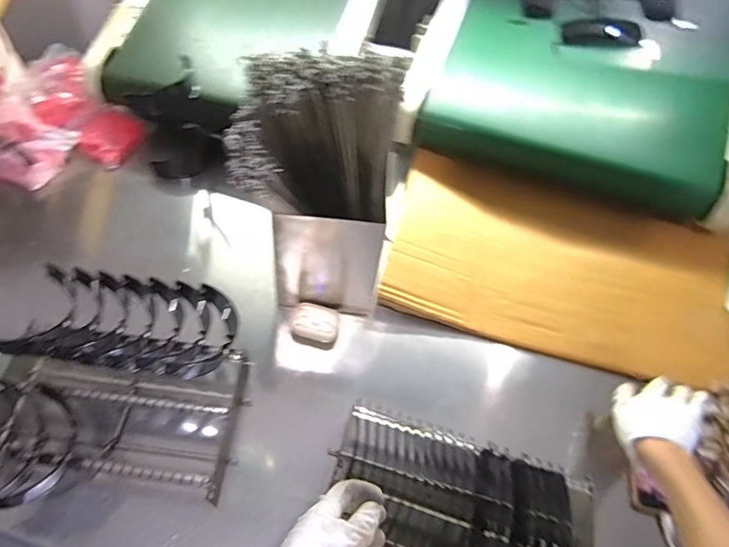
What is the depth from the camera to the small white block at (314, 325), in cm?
73.0
